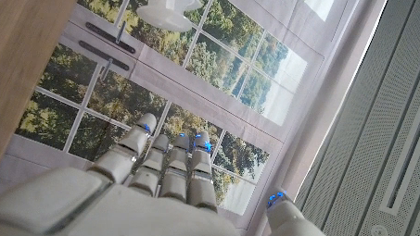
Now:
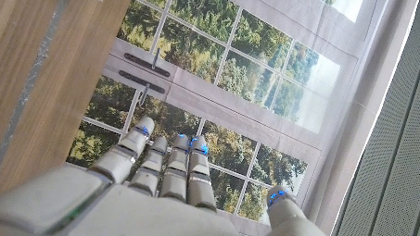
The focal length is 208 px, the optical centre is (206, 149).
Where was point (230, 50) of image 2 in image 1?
[201, 33]
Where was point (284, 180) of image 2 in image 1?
[246, 168]
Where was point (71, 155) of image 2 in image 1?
[22, 126]
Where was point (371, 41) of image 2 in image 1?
[338, 41]
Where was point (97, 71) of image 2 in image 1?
[53, 38]
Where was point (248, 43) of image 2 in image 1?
[219, 29]
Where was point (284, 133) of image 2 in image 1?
[249, 123]
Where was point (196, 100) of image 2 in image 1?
[162, 81]
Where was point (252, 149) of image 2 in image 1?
[217, 136]
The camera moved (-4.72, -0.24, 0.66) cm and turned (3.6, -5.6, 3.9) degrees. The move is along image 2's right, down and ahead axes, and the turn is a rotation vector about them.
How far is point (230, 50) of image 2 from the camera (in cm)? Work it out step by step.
Same point in image 1: (201, 33)
Lens distortion: small, but non-square pixels can throw off triangulation
Depth by eye ≈ 62.5 cm
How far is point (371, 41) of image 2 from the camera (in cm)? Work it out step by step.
Same point in image 1: (338, 41)
Lens distortion: small, but non-square pixels can throw off triangulation
Depth by eye ≈ 73.6 cm
